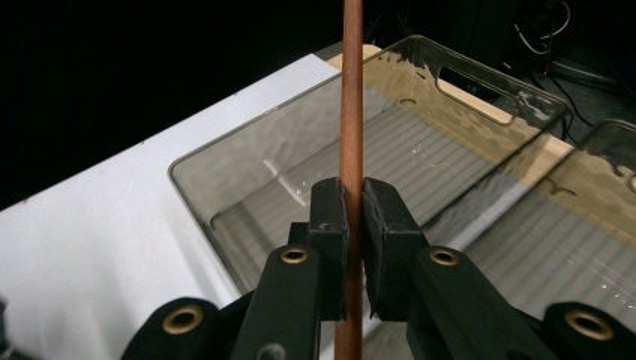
Question: Pixel (x=461, y=32) further away than pixel (x=105, y=167)? Reply YES or NO.
Answer: YES

Question: Is pixel (x=147, y=170) less than 520 millimetres from the camera? Reply YES or NO.
Answer: YES

Question: Depth to pixel (x=578, y=111), please. Answer in mm. Roughly is fine.
Answer: about 1201 millimetres

Question: Of pixel (x=461, y=218) and pixel (x=306, y=33), is the latter farther from the camera? Reply YES or NO.
Answer: YES

Question: How far into the scene is pixel (x=227, y=266), counting from the camera in mm? Roughly is fine.
Answer: about 187 millimetres

Question: need distance pixel (x=105, y=167) to pixel (x=461, y=32)
Answer in mm. Roughly is fine.
Answer: about 1150 millimetres

